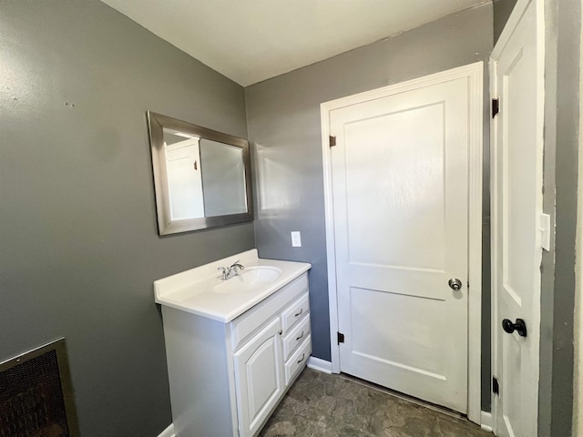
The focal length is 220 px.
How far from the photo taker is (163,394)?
1.34 metres

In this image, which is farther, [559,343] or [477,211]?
[477,211]

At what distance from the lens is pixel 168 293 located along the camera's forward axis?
1.36 metres

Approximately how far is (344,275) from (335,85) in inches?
56.5

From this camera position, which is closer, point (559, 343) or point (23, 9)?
point (559, 343)

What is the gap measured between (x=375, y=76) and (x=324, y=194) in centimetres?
87

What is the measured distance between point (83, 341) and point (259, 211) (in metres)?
1.38

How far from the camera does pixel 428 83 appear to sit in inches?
53.4

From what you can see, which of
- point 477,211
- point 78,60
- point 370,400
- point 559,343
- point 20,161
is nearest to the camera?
point 559,343

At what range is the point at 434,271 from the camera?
1437mm

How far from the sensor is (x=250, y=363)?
1.22m

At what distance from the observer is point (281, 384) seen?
1.49 metres

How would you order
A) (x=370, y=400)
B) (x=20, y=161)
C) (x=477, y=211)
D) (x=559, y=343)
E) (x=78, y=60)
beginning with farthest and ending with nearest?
1. (x=370, y=400)
2. (x=477, y=211)
3. (x=78, y=60)
4. (x=20, y=161)
5. (x=559, y=343)

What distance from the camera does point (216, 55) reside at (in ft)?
5.17

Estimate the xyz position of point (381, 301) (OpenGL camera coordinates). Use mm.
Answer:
(651, -605, -1624)

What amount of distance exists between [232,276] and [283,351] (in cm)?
63

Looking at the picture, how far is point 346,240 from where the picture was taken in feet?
5.58

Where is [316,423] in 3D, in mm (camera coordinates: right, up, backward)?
(159, -1308, -1424)

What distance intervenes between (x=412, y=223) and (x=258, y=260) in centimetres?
130

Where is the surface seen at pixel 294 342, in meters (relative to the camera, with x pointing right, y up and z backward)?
(0.02, -0.91, -1.64)

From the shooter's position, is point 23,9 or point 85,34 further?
point 85,34

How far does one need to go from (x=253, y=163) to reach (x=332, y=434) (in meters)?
2.03

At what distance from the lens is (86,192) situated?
41.7 inches
